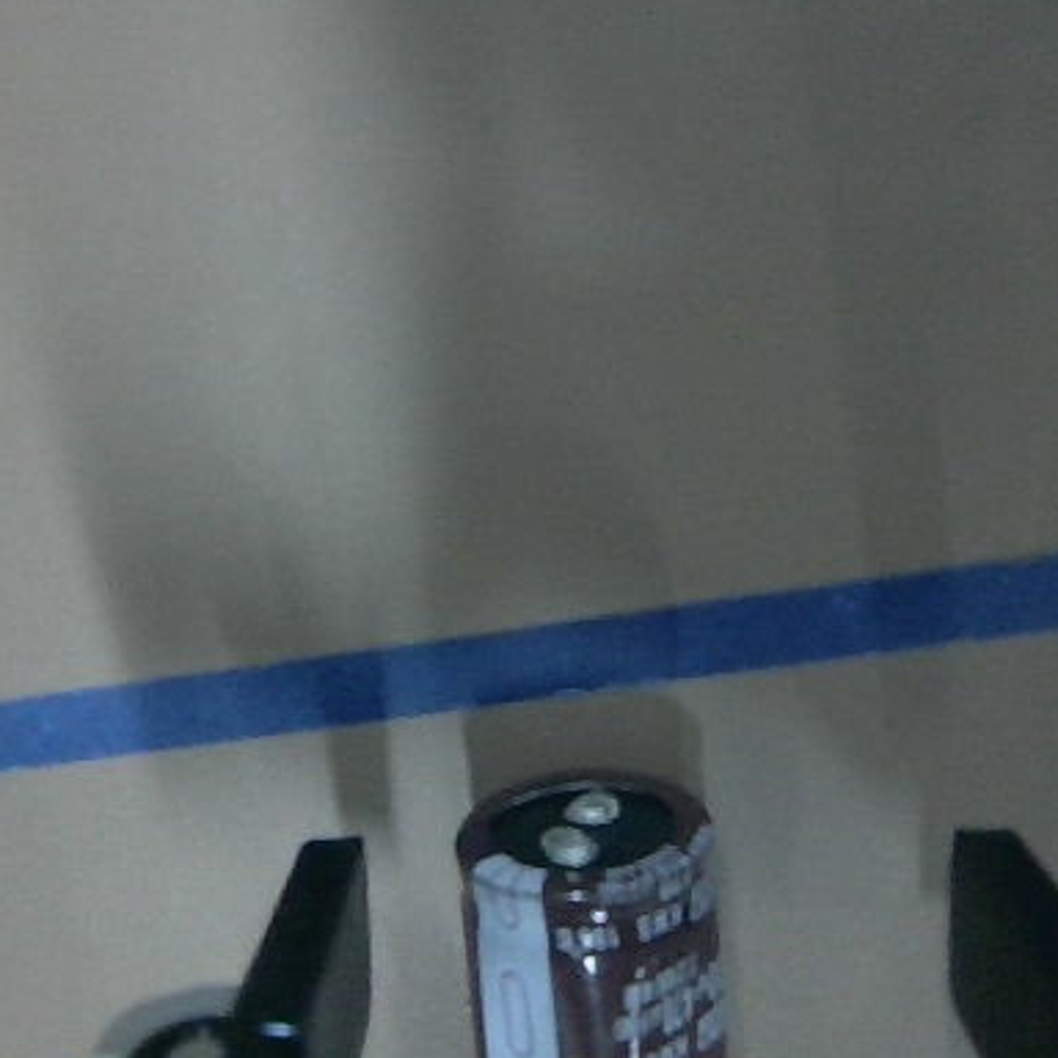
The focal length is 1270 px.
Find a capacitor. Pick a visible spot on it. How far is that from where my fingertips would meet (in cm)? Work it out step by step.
Where the fingertips would meet: at (651, 889), depth: about 16.0 cm
Capacitor: at (585, 866), depth: about 14.0 cm
Forward = object depth - fingertip depth = 14.0 - 16.0 = -2.0 cm
Right of the fingertips: about -0.9 cm
Down from the fingertips: about -1.0 cm
Total distance = sqrt(forward^2 + right^2 + down^2) = sqrt((-2.0)^2 + (-0.9)^2 + (-1.0)^2) = 2.4 cm
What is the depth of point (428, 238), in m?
0.156
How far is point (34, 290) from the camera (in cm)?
16.2
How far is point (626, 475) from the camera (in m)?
0.159
